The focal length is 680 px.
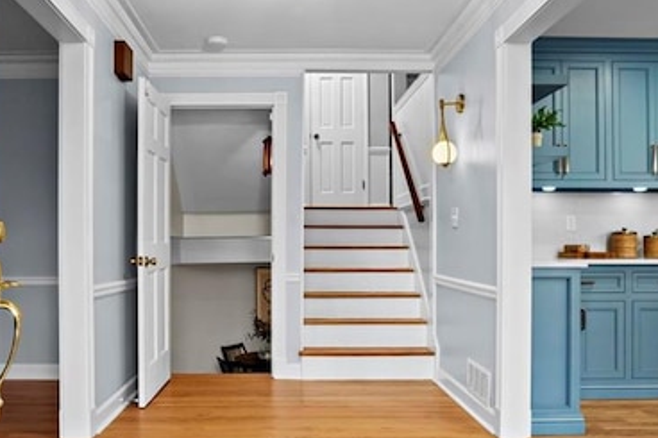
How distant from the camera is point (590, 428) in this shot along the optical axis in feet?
11.8

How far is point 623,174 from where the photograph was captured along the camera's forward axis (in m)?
4.64

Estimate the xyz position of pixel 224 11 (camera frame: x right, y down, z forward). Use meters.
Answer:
(-0.60, -1.19, 3.97)

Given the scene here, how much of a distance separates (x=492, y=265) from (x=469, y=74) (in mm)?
1230

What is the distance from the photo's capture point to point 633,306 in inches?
169

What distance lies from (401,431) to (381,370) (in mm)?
1282

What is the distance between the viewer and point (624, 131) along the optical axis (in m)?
4.65

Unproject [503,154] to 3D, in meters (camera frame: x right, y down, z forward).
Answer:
(0.87, -0.32, 3.42)

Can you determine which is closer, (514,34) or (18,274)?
(514,34)

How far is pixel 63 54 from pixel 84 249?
3.22 feet

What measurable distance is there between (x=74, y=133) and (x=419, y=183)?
3119mm

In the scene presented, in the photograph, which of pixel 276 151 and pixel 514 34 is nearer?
pixel 514 34

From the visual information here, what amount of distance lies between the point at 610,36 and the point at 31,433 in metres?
4.22

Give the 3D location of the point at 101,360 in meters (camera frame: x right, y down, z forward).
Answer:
(-1.23, 0.76, 3.63)

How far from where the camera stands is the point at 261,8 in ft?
12.8

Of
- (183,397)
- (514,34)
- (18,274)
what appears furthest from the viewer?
(18,274)

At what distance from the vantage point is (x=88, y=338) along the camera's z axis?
339cm

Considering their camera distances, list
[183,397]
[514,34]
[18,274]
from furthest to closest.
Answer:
1. [18,274]
2. [183,397]
3. [514,34]

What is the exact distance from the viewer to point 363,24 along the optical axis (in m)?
4.23

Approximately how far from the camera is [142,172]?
3993mm

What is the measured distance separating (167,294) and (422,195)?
2174 millimetres

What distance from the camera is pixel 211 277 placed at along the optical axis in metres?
6.74
